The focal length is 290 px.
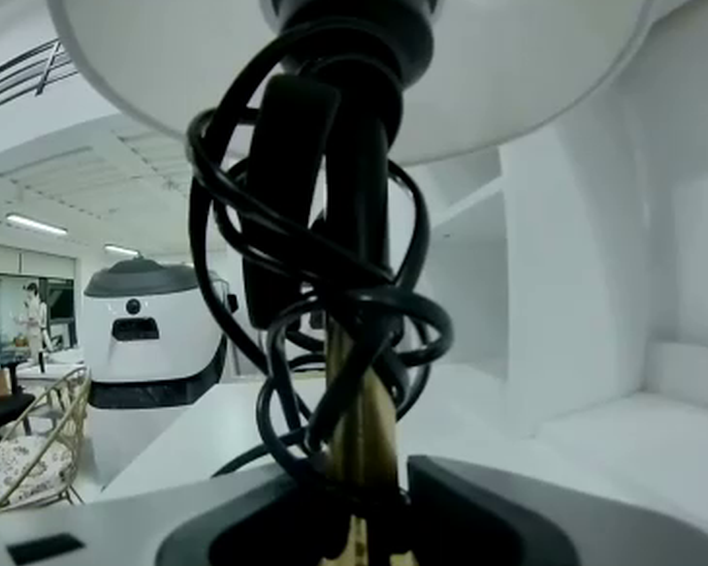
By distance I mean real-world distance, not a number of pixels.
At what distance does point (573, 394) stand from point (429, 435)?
0.158 metres

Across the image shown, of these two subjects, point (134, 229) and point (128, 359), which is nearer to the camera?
point (128, 359)

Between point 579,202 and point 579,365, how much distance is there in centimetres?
16.8

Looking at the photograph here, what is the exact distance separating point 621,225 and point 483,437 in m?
0.284

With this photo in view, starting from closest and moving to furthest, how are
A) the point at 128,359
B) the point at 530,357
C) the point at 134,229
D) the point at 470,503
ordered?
the point at 470,503, the point at 530,357, the point at 128,359, the point at 134,229

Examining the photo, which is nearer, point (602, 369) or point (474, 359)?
point (602, 369)

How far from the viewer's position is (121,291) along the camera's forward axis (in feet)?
2.792

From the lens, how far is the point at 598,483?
14.6 centimetres

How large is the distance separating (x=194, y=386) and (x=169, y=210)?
4016mm

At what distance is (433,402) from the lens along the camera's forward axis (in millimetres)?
356

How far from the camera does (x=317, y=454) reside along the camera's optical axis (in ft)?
0.278

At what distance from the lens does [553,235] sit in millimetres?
247

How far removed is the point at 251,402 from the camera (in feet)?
1.274

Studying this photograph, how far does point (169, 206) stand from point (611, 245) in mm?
4777

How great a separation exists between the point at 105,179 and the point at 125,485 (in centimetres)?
430.2

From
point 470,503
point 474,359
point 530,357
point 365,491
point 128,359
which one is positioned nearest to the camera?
point 470,503

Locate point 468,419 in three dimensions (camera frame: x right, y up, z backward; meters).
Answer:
(0.129, -0.153, -0.295)

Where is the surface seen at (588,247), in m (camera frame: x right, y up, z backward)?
(0.240, 0.042, -0.254)

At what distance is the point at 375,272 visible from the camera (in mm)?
72

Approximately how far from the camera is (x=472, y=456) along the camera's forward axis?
0.222 metres

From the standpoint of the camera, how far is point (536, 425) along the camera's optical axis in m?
0.238

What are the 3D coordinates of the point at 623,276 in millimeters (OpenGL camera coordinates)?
(305, 15, -262)

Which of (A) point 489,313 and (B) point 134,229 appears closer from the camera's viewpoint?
(A) point 489,313
